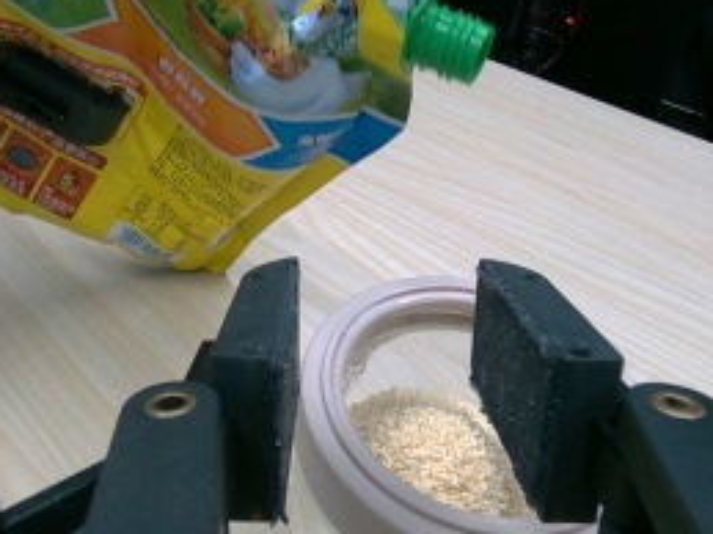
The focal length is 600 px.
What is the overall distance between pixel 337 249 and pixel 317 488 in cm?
21.1

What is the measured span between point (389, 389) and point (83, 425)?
0.128 meters

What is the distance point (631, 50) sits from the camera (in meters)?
1.784

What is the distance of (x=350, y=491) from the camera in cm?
11.2

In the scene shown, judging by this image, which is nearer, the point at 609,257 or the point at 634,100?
the point at 609,257

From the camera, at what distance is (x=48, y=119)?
0.673ft

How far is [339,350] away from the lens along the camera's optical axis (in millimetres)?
141

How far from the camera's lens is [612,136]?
48.8 centimetres

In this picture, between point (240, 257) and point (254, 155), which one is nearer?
point (254, 155)

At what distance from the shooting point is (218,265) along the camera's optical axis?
29.2cm

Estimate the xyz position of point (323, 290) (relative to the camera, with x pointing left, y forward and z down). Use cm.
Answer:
(1.7, 29.8, 1.2)

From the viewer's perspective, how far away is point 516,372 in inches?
3.42

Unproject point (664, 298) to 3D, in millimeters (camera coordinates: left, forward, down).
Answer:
(-166, 326, 17)

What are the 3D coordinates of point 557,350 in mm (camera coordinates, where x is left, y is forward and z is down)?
(-25, 76, 11)

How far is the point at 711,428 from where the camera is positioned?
0.065 meters

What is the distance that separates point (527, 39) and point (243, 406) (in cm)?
204.5

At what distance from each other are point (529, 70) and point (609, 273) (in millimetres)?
1806

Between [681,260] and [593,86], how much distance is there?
173.8 cm

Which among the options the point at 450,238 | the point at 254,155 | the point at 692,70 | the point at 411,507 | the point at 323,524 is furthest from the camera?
the point at 692,70

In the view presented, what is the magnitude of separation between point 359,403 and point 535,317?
0.086 metres

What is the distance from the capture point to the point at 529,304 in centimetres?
8.9

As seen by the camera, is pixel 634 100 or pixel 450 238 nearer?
pixel 450 238

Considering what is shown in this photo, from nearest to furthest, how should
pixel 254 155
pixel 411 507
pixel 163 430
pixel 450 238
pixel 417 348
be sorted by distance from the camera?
pixel 163 430 → pixel 411 507 → pixel 417 348 → pixel 254 155 → pixel 450 238
